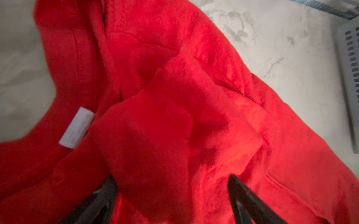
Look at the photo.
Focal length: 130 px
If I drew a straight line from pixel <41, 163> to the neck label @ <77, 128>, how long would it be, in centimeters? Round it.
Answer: 3 centimeters
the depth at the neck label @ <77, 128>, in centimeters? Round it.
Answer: 9 centimeters
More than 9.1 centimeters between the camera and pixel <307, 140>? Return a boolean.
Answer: true
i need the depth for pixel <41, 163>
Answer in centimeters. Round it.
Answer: 8 centimeters
